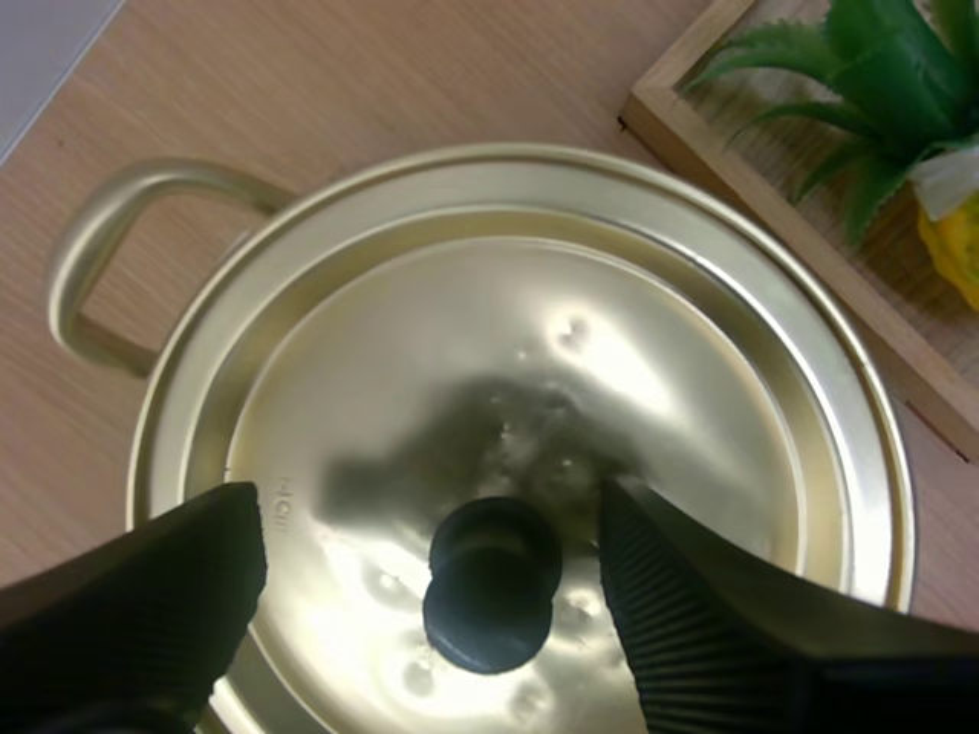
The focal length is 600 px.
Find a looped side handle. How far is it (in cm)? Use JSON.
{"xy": [104, 256], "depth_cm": 11.2}
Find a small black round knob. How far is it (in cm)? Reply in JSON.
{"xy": [490, 581], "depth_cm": 10.3}
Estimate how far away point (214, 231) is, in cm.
20.1
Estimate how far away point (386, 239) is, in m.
0.125
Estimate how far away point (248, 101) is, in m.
0.195
